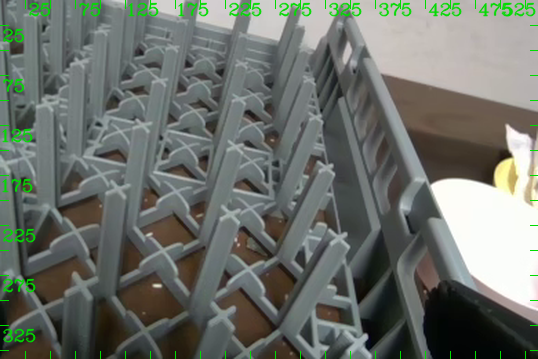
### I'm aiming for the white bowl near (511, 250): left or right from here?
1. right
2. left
1

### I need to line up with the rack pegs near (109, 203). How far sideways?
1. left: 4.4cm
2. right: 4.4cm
1

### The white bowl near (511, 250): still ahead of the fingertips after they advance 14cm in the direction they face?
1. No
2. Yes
2

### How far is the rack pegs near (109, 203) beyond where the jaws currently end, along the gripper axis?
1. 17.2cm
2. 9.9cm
2

